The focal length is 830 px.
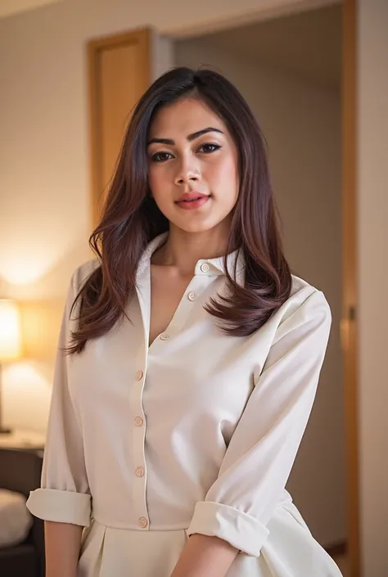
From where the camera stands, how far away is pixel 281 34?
3881mm

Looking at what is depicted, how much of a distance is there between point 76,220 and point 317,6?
57.6 inches

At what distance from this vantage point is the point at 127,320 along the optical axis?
161 cm

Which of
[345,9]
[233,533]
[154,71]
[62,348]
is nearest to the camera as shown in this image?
[233,533]

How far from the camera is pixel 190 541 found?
4.65 ft

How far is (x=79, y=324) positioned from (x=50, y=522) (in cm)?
38

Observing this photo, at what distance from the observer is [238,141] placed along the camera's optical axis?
62.9 inches

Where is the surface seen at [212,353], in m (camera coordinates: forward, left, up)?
(1.50, -0.03, -0.12)

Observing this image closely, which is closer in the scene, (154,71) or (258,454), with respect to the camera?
(258,454)

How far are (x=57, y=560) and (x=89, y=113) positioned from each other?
256 cm

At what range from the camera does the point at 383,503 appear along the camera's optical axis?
295 centimetres

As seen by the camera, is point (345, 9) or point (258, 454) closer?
point (258, 454)

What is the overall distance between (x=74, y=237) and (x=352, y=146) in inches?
57.9

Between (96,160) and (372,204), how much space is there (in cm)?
136

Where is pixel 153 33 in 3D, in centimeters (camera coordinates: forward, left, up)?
(352, 17, 109)

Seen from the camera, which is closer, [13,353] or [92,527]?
[92,527]

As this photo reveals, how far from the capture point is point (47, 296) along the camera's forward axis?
394 cm

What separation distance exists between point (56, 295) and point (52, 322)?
0.12 metres

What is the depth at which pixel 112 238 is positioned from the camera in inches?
65.7

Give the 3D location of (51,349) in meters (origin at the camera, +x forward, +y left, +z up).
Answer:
(3.92, 0.68, -0.29)

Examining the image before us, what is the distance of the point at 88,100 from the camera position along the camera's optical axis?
374 cm

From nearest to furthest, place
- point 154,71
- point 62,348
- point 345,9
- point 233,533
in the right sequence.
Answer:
point 233,533 → point 62,348 → point 345,9 → point 154,71

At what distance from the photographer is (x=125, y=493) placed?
150 cm
